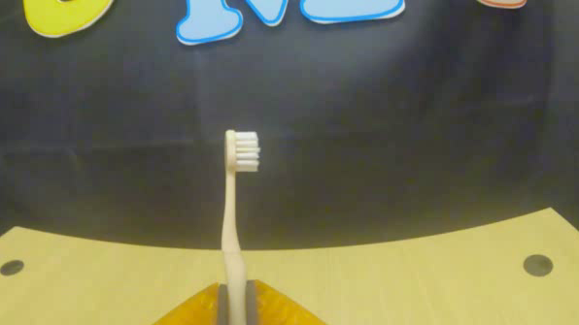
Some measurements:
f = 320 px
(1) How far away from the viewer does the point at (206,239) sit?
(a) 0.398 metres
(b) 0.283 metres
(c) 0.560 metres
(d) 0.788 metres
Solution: (c)
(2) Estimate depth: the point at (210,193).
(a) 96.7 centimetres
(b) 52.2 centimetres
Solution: (b)
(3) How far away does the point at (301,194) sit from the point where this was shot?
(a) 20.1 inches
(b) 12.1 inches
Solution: (a)
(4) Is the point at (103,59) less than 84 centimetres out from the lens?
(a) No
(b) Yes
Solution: (b)
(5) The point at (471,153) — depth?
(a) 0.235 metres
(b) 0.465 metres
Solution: (b)
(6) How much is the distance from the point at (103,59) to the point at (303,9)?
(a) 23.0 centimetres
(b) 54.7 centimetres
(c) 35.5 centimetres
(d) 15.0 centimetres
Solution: (c)
